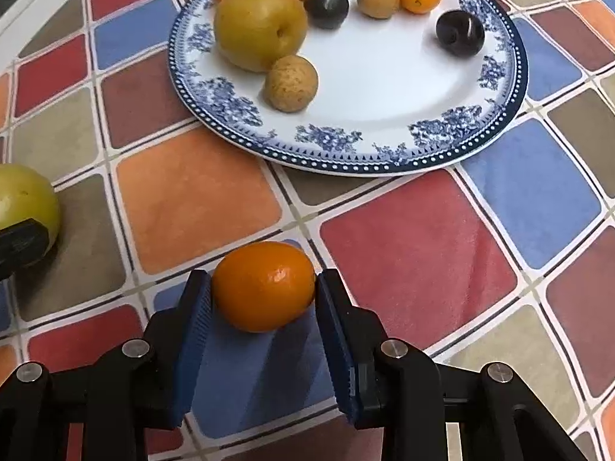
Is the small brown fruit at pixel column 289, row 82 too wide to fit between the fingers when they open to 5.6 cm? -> no
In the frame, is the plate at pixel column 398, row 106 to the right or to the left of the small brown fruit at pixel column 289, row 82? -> right
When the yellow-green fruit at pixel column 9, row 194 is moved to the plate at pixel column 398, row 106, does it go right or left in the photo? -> right
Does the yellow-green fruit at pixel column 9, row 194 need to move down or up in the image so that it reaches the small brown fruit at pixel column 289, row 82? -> up
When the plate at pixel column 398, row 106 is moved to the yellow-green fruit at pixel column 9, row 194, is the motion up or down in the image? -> down
